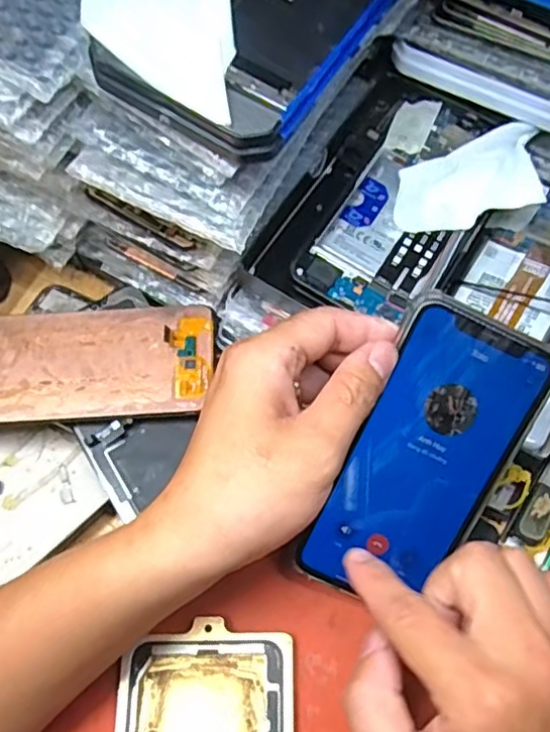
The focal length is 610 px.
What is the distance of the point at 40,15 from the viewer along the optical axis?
296mm

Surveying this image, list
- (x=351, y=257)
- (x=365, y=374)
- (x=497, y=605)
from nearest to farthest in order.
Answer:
1. (x=497, y=605)
2. (x=365, y=374)
3. (x=351, y=257)

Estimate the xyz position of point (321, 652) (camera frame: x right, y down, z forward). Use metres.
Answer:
(0.023, 0.145, 0.289)

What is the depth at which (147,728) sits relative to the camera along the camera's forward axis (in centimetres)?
27.0

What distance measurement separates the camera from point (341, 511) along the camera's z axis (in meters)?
0.289

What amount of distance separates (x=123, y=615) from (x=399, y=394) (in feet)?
0.501

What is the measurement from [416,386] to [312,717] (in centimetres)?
16.7

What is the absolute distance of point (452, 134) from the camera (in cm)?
38.5

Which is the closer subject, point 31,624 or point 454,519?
point 31,624

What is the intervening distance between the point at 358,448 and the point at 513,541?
0.366 feet

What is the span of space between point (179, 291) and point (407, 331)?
0.145 m

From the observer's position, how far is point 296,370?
0.261m

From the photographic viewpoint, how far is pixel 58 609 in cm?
22.8

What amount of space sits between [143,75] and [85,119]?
41 millimetres

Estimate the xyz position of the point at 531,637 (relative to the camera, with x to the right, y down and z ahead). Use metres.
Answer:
(0.096, 0.101, 0.211)

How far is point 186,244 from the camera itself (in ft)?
1.091

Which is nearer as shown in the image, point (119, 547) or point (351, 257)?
point (119, 547)

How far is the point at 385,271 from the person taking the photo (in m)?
0.344

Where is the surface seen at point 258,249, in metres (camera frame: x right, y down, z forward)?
(-0.008, -0.062, 0.355)

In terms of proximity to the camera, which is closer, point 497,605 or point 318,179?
point 497,605

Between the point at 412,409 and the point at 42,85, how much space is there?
8.30 inches

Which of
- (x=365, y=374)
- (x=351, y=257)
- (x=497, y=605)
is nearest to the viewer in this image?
(x=497, y=605)

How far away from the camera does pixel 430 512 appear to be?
285 millimetres
